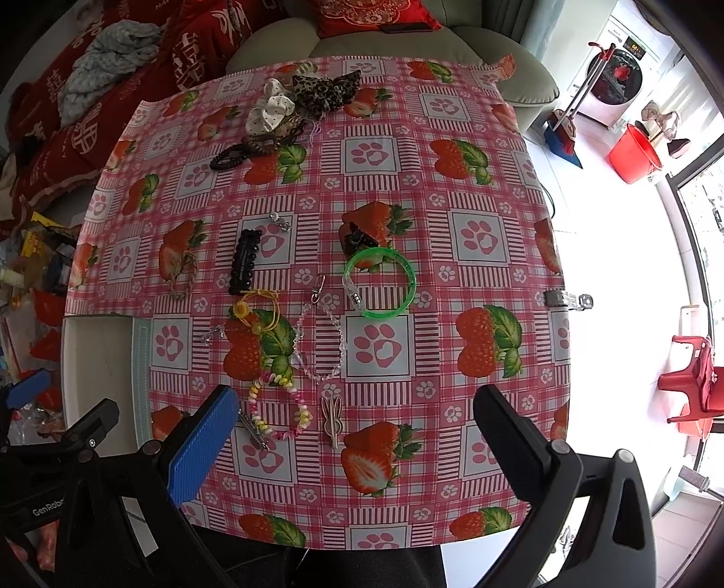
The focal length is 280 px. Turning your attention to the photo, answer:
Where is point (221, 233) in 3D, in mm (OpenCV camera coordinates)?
(-170, -95, 316)

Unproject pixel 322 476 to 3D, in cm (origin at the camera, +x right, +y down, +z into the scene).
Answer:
(-3.5, 18.2, 26.1)

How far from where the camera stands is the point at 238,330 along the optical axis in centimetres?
29.3

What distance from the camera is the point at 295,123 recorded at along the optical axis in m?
0.339

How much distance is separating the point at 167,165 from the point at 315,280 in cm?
35.2

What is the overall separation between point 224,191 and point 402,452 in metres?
0.394

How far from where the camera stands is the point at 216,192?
329 mm

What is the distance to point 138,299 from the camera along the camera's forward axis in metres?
0.307

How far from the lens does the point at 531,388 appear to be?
0.270m

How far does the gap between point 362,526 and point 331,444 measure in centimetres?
11.3

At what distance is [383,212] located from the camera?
31.3 centimetres

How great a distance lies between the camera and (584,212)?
0.949m

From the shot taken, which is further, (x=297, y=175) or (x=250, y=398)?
(x=297, y=175)

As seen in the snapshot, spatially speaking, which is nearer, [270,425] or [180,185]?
[270,425]

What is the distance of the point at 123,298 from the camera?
307 millimetres

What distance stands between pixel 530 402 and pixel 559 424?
64 mm

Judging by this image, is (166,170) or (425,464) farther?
(166,170)

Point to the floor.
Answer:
[634,280]
